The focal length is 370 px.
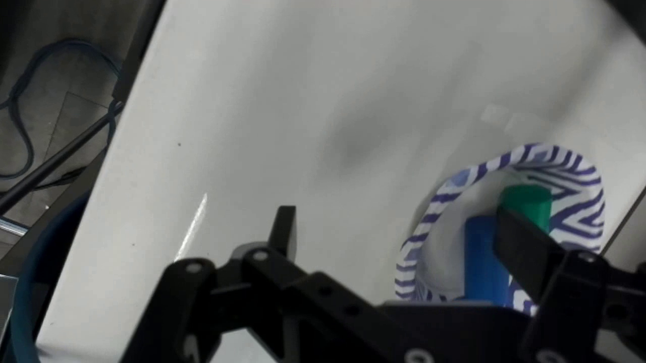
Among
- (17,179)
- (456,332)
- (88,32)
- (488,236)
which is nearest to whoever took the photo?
(456,332)

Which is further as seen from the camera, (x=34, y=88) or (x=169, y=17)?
(x=34, y=88)

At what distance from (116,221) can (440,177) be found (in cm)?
19.3

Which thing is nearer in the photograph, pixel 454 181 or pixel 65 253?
pixel 454 181

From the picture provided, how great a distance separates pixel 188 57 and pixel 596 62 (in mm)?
247

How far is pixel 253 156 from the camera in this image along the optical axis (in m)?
0.203

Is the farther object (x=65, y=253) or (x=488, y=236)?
(x=65, y=253)

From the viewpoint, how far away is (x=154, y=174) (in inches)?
7.59

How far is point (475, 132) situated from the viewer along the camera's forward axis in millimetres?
235

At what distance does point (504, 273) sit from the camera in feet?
0.820

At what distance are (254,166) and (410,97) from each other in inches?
3.86

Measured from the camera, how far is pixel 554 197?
0.258 metres

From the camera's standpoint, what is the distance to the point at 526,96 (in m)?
0.235

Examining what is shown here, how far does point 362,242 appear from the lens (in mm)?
245

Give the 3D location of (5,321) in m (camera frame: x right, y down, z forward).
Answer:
(-0.221, 0.096, 0.256)

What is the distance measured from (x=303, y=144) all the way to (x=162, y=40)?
0.085m

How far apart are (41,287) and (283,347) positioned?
22.8 cm

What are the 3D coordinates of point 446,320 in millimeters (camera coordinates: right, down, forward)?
(30, 34, 90)

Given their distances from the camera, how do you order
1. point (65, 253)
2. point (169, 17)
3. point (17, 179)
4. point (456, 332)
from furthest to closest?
point (17, 179)
point (65, 253)
point (169, 17)
point (456, 332)

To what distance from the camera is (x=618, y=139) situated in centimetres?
26.6

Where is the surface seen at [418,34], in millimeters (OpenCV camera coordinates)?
(50, -81, 202)

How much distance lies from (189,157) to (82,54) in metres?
0.974

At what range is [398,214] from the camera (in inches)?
9.59
